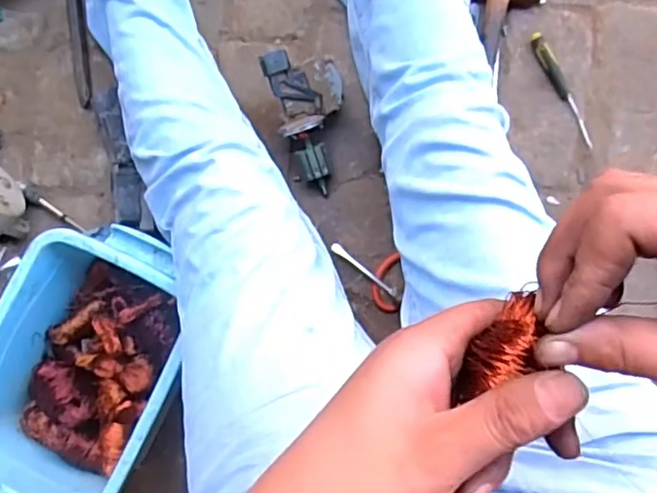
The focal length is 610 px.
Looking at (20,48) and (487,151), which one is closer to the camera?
(487,151)

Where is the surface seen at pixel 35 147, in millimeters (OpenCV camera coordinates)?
(-377, -127, 787)

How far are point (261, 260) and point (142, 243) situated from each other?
191mm

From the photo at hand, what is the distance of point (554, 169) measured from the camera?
751 mm

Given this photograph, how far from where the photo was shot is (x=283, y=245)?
54.3 cm

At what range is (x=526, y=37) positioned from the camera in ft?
2.461

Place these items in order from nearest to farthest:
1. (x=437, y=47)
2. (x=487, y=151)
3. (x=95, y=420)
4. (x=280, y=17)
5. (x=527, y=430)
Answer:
1. (x=527, y=430)
2. (x=487, y=151)
3. (x=437, y=47)
4. (x=95, y=420)
5. (x=280, y=17)

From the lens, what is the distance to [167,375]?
23.81 inches

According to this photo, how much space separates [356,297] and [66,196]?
1.280 feet

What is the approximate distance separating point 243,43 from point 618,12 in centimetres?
46.3

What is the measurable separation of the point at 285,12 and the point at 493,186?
1.362 feet

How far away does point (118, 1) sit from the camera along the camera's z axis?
2.161 feet

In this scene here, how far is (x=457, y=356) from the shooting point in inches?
9.60

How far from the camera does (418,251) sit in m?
0.546

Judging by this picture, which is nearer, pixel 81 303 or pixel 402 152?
pixel 402 152

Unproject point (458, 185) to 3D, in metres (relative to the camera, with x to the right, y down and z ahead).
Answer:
(0.111, -0.052, 0.521)

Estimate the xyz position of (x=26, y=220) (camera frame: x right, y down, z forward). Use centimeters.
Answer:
(-37.8, -3.3, 76.5)

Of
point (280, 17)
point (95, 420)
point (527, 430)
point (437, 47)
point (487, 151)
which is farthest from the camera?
point (280, 17)

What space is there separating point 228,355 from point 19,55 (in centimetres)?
54.5

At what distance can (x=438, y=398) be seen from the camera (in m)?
0.237

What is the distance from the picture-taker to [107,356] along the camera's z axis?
694 mm

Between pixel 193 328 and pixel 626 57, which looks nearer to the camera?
pixel 193 328

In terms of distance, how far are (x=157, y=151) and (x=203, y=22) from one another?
256 mm
